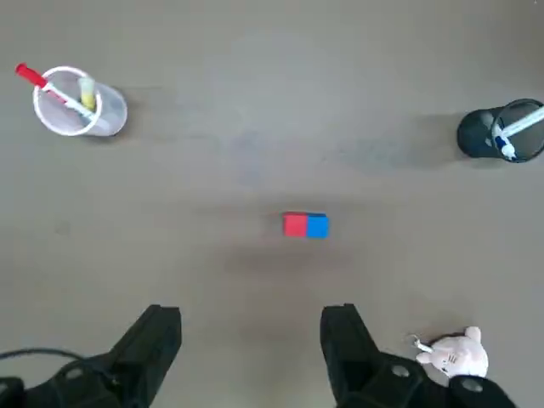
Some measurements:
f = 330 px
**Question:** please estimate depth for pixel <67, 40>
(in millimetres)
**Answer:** 517

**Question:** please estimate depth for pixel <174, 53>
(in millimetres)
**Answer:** 525

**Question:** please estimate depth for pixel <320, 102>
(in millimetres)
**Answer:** 544

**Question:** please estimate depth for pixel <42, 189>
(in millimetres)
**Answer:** 552

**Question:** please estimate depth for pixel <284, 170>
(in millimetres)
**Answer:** 560

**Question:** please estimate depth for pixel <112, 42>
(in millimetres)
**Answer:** 519

